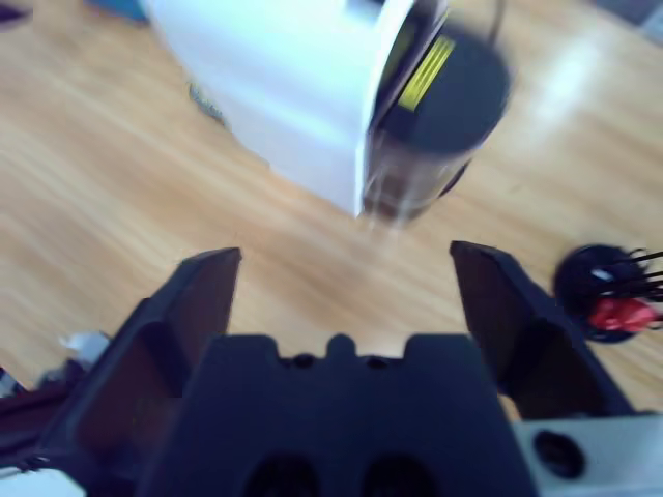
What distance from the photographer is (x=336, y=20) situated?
0.162 m

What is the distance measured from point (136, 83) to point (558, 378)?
542mm

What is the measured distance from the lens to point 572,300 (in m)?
0.337

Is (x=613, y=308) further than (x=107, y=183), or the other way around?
(x=107, y=183)

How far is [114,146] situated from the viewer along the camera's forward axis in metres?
0.396

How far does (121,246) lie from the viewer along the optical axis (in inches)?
14.78

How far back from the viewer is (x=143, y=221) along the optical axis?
379mm

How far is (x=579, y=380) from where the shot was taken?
66 mm

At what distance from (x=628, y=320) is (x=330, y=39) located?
1.098 feet

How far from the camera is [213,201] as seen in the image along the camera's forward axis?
14.95 inches

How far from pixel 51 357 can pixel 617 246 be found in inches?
26.44

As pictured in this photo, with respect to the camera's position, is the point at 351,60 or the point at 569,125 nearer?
the point at 351,60

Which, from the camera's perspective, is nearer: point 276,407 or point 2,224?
point 276,407

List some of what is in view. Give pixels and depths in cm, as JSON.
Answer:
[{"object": "machine", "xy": [291, 92], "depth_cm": 21.1}]

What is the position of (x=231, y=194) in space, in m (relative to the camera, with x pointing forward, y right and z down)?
(0.380, -0.135, -0.086)

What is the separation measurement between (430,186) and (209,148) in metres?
0.290

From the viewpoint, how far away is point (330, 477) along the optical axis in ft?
0.127

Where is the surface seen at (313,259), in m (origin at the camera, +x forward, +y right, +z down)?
(0.364, -0.032, -0.005)
